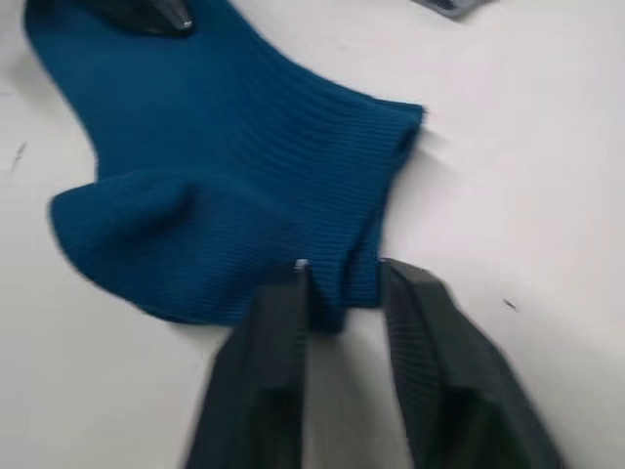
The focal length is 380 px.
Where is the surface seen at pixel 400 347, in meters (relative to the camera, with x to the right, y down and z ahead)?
(0.018, 0.024, 0.080)

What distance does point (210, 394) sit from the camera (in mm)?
63

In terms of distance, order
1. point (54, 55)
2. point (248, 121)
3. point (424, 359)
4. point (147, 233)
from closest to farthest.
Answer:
point (424, 359) < point (147, 233) < point (248, 121) < point (54, 55)

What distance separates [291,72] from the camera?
127 mm

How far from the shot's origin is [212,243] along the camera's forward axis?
0.099m

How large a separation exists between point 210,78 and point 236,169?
0.049 metres

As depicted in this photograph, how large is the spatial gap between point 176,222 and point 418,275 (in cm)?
6.4

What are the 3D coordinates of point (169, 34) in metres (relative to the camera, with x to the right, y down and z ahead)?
(-0.061, -0.084, 0.160)

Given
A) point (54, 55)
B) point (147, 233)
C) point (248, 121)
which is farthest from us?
point (54, 55)

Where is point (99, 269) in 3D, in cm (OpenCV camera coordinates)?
(-5.1, 0.9, 9.1)

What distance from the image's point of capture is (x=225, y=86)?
138 millimetres

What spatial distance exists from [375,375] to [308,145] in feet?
0.223

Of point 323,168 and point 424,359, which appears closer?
point 424,359

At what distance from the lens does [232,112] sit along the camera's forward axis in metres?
0.130

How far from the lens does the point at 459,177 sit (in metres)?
0.116

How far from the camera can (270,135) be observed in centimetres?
12.1

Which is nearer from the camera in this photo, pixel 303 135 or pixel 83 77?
pixel 303 135

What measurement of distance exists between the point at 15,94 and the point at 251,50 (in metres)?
0.128

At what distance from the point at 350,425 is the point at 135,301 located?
0.060m

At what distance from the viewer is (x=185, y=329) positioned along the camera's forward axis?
0.104 m

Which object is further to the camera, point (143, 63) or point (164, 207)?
point (143, 63)

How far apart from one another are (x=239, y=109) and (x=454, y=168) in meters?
0.073

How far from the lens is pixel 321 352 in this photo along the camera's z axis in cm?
9.9
